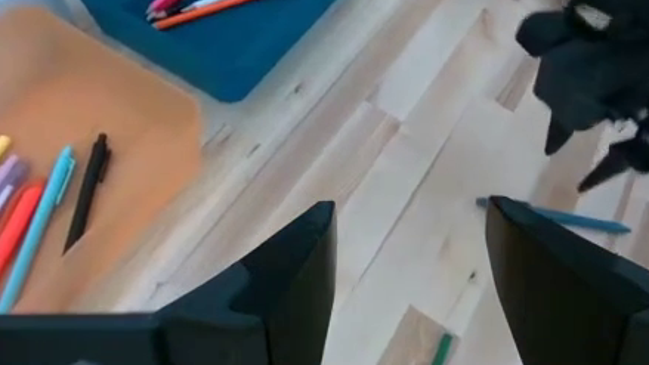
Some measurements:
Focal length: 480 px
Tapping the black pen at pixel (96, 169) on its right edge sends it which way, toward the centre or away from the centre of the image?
away from the centre
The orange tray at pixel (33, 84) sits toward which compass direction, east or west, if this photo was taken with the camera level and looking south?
east
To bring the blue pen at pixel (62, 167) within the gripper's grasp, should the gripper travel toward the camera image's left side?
yes
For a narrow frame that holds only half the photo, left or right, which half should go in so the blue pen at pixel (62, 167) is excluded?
right
